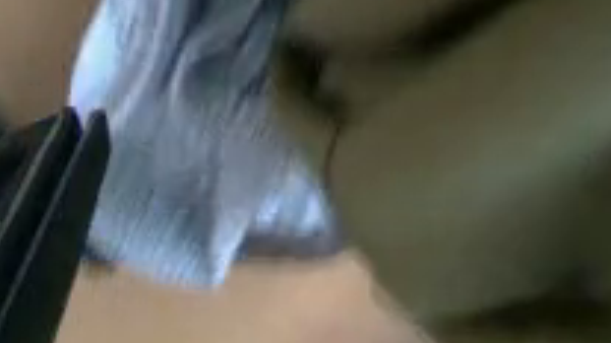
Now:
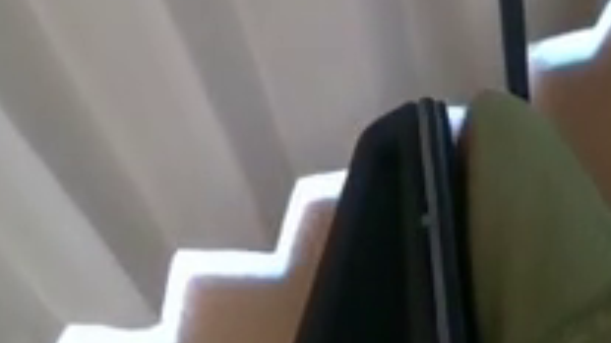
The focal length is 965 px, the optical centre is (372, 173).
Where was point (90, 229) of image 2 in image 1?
out of view
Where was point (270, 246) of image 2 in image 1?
out of view
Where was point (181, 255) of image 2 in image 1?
out of view
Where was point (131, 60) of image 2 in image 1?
out of view
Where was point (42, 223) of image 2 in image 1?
out of view
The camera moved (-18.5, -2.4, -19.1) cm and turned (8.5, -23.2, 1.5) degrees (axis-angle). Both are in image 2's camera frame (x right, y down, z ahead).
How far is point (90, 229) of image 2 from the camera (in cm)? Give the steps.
In image 1: out of view, so can't triangulate
Depth by eye ≈ 101.9 cm
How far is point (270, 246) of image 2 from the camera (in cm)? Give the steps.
In image 1: out of view, so can't triangulate
Depth by eye ≈ 120.5 cm
